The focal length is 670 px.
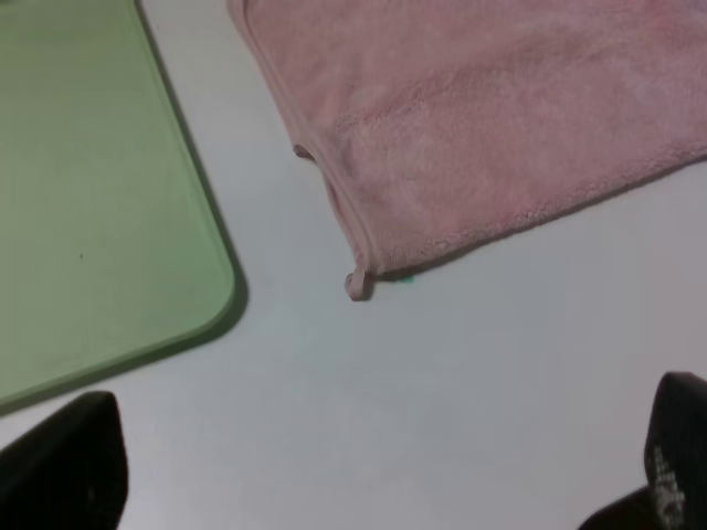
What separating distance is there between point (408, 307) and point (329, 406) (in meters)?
0.08

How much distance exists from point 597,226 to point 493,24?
0.639 feet

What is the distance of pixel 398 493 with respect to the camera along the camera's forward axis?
0.34 m

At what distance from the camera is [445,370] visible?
0.38m

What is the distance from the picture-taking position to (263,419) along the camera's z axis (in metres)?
0.37

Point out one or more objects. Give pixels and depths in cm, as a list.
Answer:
- soft pink terry towel (497,123): 46.9 cm

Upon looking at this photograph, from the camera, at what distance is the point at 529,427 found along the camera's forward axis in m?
0.36

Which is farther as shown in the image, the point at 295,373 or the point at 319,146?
the point at 319,146

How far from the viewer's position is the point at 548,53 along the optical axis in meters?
0.51

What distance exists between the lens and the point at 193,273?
41.8cm

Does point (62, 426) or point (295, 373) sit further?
point (295, 373)

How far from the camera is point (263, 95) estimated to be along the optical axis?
20.04 inches

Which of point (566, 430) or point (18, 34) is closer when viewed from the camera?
point (566, 430)

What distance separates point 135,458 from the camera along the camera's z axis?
0.35m

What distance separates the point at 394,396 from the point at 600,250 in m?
0.16

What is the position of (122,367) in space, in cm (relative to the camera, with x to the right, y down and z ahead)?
(-13.2, 6.0, 38.6)

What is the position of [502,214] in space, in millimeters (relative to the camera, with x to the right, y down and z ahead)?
(95, -31, 427)

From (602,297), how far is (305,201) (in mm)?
197
